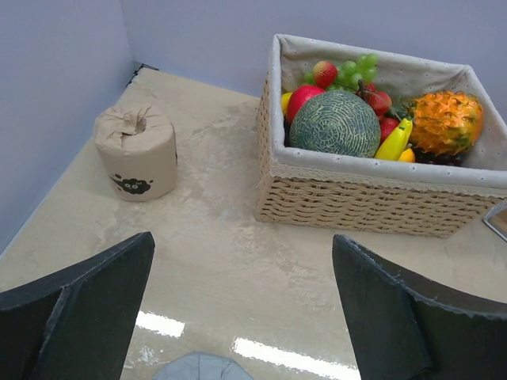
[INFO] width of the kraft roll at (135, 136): 10 centimetres
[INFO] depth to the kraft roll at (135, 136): 41 centimetres
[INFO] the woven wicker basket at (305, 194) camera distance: 43 centimetres
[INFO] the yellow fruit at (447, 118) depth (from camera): 45 centimetres
